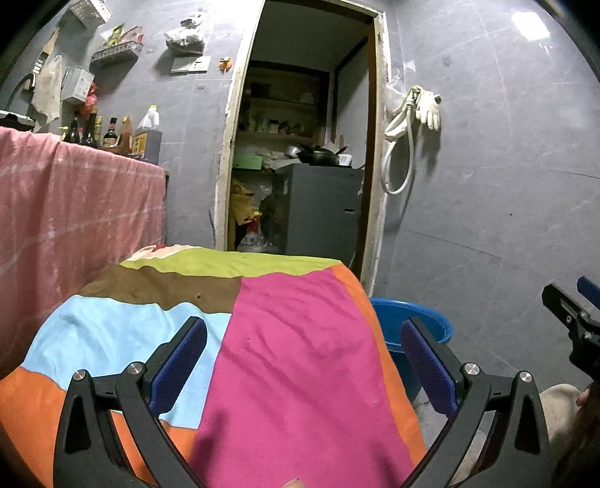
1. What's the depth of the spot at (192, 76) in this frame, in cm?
68.3 cm
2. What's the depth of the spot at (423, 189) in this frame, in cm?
89.8 cm
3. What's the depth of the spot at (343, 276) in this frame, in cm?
40.0 cm
